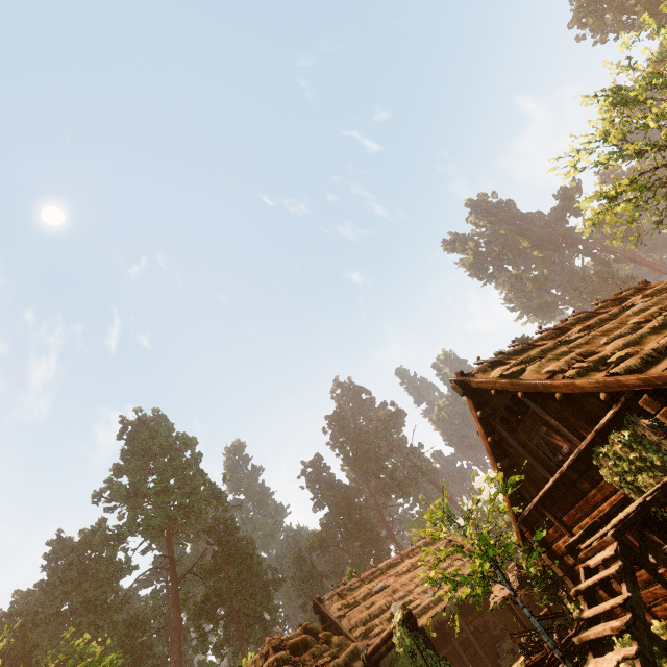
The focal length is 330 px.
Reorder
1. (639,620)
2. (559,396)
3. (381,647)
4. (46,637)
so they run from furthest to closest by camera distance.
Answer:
(46,637) → (381,647) → (559,396) → (639,620)

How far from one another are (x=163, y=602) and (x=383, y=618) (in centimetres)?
6260

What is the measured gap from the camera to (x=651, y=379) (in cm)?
691

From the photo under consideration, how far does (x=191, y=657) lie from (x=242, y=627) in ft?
102

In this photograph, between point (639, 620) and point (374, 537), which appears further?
point (374, 537)

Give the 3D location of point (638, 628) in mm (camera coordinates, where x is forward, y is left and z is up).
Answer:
(5285, -4831, -4682)

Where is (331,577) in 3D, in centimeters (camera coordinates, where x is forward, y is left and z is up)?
(5619, 26, -4117)

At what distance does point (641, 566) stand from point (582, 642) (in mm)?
1856

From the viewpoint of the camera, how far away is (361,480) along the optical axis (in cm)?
6950

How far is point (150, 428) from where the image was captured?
58219mm

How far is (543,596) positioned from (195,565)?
52260 millimetres

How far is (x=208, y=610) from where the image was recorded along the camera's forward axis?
44125 millimetres

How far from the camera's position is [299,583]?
182 ft

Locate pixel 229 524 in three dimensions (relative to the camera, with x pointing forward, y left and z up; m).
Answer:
(53.78, 16.72, -30.84)

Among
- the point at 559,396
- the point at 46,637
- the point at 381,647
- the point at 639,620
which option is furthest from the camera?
the point at 46,637

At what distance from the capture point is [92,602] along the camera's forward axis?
145 ft

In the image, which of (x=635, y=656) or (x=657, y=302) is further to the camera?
(x=657, y=302)

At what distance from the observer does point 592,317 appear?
14281mm

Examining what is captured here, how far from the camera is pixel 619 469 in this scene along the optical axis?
8.27m

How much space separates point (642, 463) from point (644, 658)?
13.7ft

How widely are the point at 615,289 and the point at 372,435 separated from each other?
54.6 meters

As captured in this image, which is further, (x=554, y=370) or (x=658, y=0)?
(x=658, y=0)

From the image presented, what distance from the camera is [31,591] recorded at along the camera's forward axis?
152 ft
